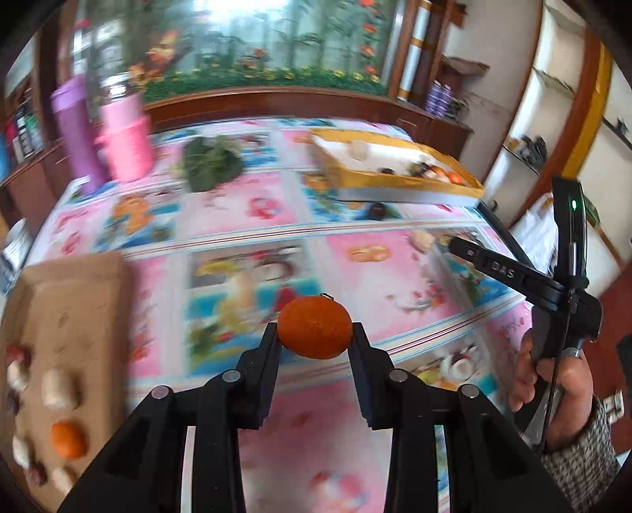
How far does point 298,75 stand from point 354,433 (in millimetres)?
1366

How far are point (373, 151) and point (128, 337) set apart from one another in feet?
1.578

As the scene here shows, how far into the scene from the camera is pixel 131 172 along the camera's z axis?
291 mm

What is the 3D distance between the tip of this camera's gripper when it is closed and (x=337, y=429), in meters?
0.086

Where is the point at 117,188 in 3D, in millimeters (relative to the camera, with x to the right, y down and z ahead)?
(-330, -129, 291)

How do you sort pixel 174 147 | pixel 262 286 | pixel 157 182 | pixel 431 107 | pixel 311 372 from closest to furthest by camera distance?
1. pixel 311 372
2. pixel 262 286
3. pixel 157 182
4. pixel 174 147
5. pixel 431 107

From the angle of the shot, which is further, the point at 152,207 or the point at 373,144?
the point at 373,144

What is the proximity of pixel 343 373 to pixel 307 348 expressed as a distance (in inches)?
3.38

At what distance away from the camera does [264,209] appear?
28.4cm

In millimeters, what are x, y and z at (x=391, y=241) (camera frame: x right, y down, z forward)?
(91, -29, 278)

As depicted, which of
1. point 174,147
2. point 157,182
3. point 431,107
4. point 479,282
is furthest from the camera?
point 431,107

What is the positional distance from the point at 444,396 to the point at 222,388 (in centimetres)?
7.3

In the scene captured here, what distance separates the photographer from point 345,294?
22.2 cm

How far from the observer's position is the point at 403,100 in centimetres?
123.3

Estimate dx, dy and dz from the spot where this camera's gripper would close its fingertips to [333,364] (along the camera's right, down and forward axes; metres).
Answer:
(0.015, 0.042, 0.048)

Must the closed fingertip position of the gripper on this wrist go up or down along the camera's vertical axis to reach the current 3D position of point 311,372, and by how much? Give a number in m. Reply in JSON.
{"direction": "down", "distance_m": 0.046}

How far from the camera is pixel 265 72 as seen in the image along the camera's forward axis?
35.44 inches

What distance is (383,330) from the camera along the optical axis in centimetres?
20.3

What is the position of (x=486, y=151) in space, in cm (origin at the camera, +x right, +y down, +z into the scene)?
(110.0, -73.4, 114.1)

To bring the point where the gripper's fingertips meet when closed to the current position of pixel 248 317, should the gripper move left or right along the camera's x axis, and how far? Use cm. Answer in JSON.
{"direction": "left", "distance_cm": 5.5}

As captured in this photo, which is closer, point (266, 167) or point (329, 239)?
point (329, 239)

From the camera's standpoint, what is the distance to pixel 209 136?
39.5 cm

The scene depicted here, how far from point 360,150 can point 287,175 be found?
155 millimetres

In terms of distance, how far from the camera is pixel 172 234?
24.1 centimetres

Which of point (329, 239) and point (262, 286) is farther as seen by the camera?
point (329, 239)

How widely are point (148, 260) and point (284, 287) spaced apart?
151mm

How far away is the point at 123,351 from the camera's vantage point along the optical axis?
5.65 inches
